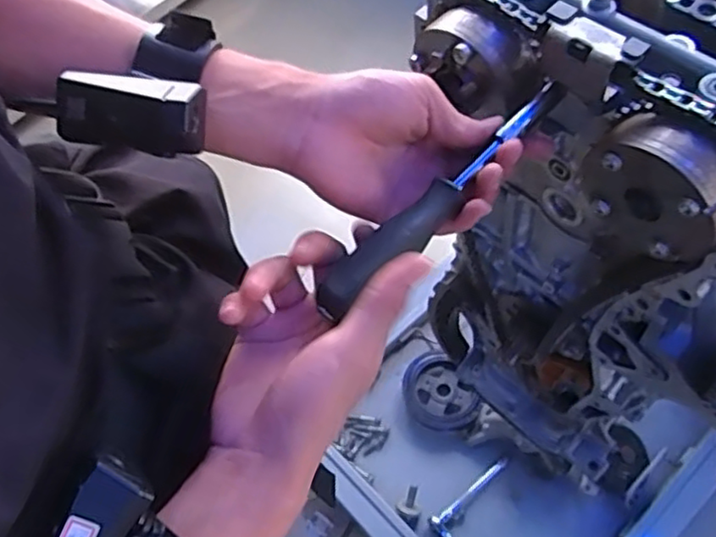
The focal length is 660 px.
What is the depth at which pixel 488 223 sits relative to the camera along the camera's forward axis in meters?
0.620

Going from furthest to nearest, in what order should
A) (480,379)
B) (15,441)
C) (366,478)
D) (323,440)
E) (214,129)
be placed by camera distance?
(366,478), (480,379), (214,129), (323,440), (15,441)

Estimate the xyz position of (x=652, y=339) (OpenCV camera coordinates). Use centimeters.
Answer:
(23.8, 5.7, 53.1)

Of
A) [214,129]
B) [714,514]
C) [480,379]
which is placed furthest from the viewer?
[714,514]

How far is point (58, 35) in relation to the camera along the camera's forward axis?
333 mm

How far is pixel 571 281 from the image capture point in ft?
1.914

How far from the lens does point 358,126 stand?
34.9 cm

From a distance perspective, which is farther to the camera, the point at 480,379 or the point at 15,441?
the point at 480,379

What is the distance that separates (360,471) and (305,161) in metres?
0.856

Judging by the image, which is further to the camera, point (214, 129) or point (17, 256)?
point (214, 129)

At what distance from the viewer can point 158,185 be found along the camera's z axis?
0.408m

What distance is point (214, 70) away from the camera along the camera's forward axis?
13.77 inches

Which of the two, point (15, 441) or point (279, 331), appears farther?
point (279, 331)

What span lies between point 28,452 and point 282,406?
107mm

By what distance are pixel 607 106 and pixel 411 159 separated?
11.3cm

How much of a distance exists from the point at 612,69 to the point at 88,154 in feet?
1.011

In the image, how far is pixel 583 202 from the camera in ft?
1.556

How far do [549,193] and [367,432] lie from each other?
0.749 metres

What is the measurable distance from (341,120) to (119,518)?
0.711 feet

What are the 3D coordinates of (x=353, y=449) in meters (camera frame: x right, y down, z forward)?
(-0.007, 0.310, 1.128)

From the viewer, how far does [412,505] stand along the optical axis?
41.94 inches

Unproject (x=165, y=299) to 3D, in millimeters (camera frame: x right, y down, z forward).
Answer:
(-107, 17, 367)

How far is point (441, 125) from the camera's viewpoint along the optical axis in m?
0.365
